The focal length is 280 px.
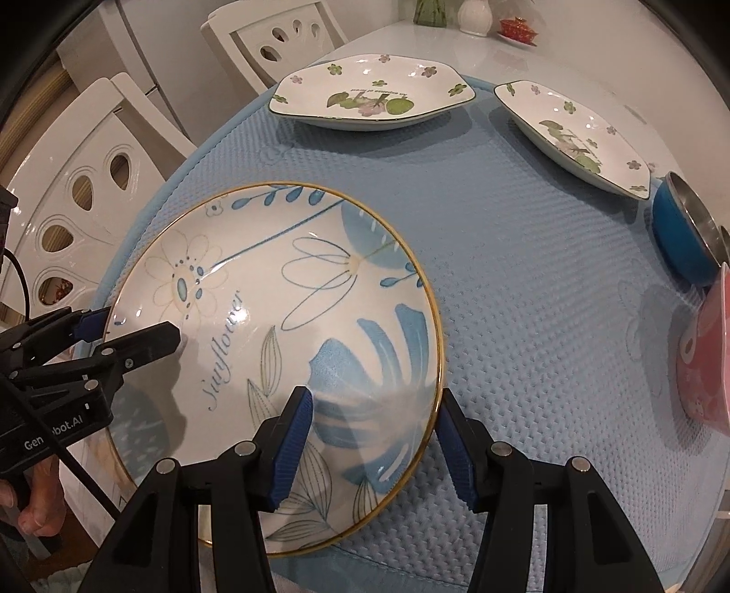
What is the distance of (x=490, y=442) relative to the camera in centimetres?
7.8

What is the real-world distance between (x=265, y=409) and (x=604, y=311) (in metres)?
0.216

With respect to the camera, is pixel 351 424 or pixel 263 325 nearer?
pixel 351 424

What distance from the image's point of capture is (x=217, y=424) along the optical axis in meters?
0.122

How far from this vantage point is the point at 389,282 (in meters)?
0.131

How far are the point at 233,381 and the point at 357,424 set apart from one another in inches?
2.63

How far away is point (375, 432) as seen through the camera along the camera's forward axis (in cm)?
11.5

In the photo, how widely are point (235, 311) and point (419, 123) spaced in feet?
0.705

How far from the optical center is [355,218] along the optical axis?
13.9 cm

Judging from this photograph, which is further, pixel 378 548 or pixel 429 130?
pixel 429 130

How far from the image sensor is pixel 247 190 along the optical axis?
0.145 m

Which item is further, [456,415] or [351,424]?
[351,424]

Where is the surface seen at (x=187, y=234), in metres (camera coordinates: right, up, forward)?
(-0.114, 0.056, 0.145)

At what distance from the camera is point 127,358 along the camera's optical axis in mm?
97

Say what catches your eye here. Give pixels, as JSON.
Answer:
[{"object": "pink bowl", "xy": [707, 360]}, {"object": "blue bowl", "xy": [680, 241]}]

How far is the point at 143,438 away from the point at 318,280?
0.462ft

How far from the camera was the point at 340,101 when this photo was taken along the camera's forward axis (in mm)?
216

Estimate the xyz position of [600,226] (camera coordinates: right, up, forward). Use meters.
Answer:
(0.191, 0.079, 0.162)
